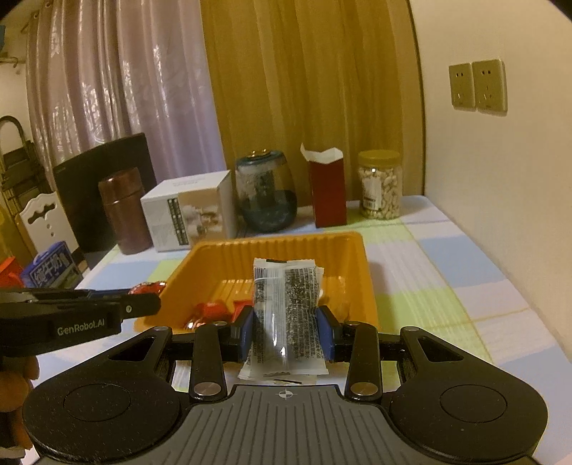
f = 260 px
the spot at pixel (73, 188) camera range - 73.4 cm
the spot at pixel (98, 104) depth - 121.8 cm
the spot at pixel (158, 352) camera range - 7.0 cm
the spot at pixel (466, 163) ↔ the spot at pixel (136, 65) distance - 171.5 cm
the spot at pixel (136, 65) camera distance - 114.5 cm
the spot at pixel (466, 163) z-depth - 41.4 cm
